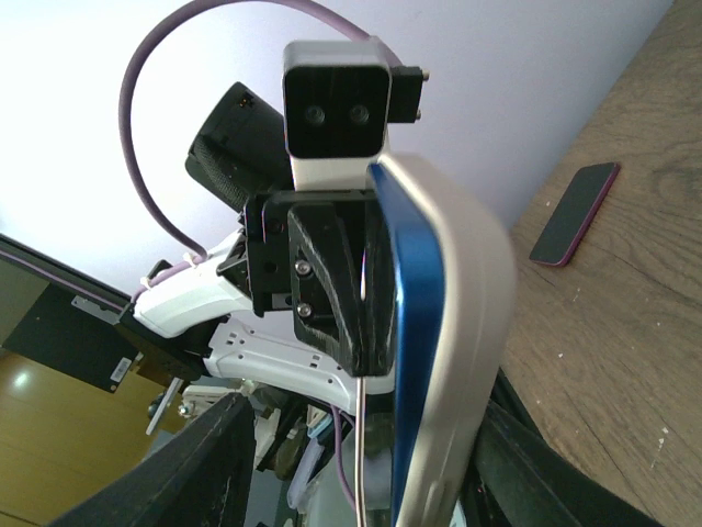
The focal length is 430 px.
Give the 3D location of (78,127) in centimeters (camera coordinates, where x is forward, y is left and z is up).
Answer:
(66.9, 42.7, 21.4)

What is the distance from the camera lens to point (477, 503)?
8.7 centimetres

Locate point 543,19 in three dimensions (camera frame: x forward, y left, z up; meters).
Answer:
(0.651, -0.299, 0.375)

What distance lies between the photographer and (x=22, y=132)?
2.206 ft

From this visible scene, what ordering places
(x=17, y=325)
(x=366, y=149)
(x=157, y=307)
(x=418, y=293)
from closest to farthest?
(x=418, y=293) → (x=366, y=149) → (x=157, y=307) → (x=17, y=325)

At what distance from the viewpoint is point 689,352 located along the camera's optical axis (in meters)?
0.332

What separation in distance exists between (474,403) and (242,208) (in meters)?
0.240

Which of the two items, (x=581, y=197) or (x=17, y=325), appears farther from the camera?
(x=17, y=325)

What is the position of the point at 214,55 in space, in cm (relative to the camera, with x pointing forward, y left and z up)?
(62.5, 19.8, 30.6)

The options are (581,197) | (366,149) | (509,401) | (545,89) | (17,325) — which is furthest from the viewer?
(17,325)

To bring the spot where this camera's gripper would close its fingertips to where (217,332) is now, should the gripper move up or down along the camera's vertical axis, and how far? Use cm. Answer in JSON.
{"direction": "down", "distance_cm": 4.7}

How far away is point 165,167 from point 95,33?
20.5cm

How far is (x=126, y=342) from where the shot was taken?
0.925 metres

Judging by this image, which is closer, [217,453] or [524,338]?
[217,453]

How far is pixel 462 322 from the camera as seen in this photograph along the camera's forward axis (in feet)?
0.234

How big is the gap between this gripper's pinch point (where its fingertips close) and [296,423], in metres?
1.381

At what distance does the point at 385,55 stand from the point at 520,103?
60.9cm

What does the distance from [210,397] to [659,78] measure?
4.476 ft

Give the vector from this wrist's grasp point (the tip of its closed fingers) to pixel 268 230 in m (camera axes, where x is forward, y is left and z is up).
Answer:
(0.108, 0.040, 0.050)

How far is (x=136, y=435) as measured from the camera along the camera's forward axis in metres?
3.308

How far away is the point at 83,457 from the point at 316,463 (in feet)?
10.006

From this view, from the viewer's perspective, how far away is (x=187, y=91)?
64.9 cm

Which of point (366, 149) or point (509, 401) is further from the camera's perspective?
point (509, 401)

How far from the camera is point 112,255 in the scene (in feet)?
2.547

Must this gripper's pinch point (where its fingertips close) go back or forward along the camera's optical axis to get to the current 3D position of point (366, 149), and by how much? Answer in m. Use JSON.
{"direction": "forward", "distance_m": 0.095}

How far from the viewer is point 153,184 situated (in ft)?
2.352
